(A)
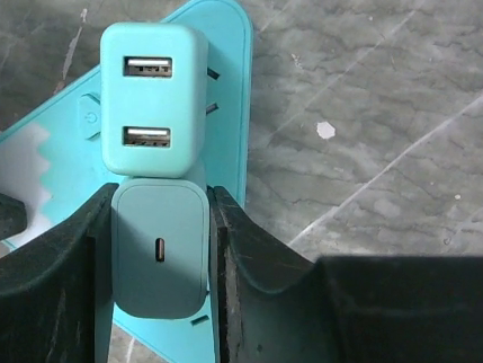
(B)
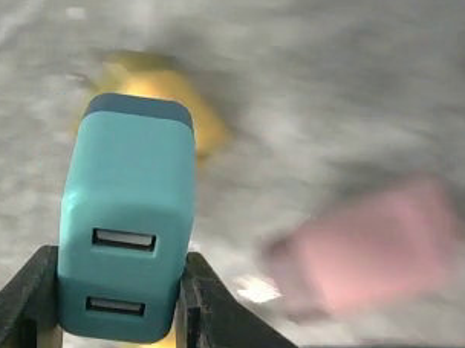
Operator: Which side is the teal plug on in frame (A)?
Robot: Left.
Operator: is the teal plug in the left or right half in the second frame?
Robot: Left.
